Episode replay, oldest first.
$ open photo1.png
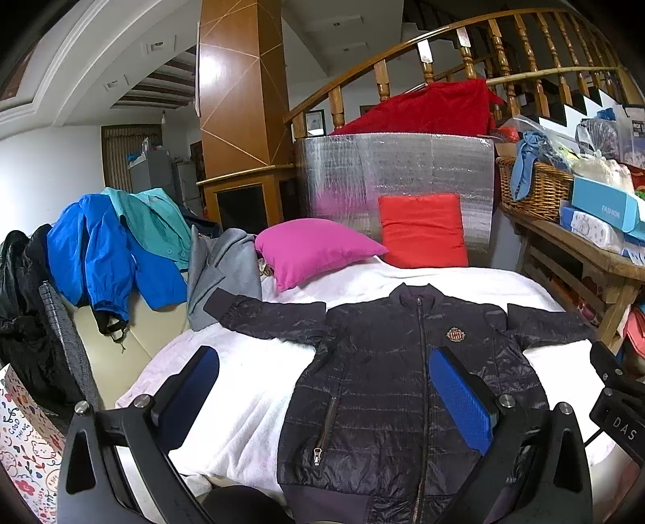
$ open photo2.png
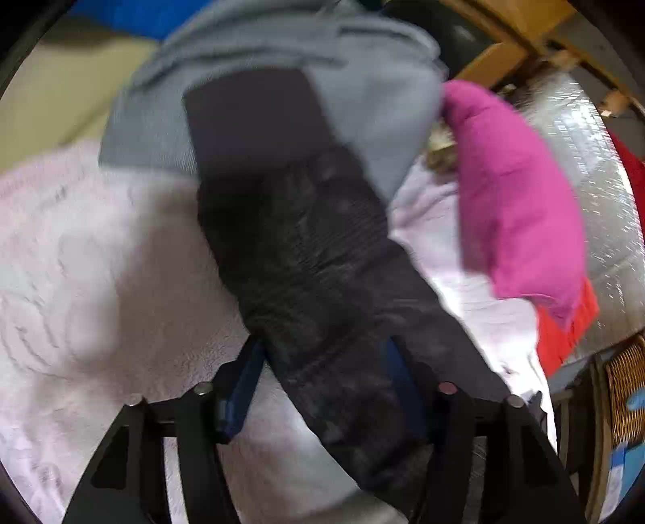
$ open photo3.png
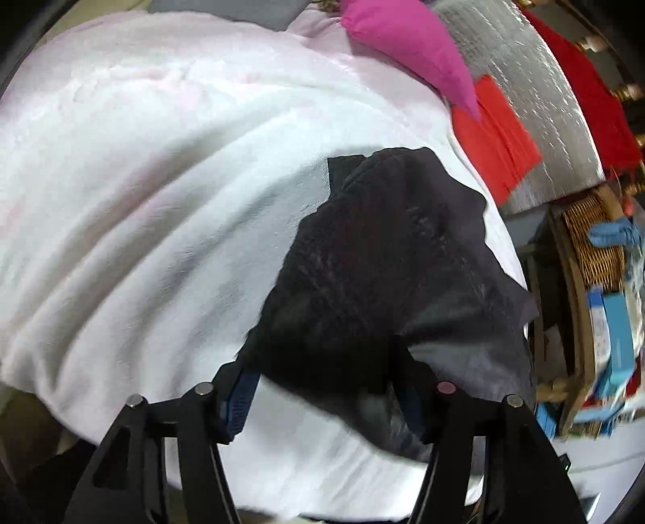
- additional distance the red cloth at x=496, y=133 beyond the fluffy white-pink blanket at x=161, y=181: 50.1 cm
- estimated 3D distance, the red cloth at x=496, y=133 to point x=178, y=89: 96.9 cm
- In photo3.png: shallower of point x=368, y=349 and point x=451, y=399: Point x=451, y=399
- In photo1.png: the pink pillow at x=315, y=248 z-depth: 78.4 cm
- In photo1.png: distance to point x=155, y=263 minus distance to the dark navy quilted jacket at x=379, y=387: 22.7 cm
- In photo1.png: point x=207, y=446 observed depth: 33.7 cm
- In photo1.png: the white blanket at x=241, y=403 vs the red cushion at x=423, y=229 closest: The white blanket
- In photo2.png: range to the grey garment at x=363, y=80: 17.7 cm
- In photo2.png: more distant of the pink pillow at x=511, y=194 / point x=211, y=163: The pink pillow at x=511, y=194
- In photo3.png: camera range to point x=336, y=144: 22.2 cm
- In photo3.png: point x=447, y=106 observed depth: 45.5 cm
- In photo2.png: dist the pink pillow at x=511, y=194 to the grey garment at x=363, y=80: 16.8 cm
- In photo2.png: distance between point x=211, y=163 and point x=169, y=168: 2.8 cm
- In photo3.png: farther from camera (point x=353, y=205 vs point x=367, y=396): Point x=353, y=205
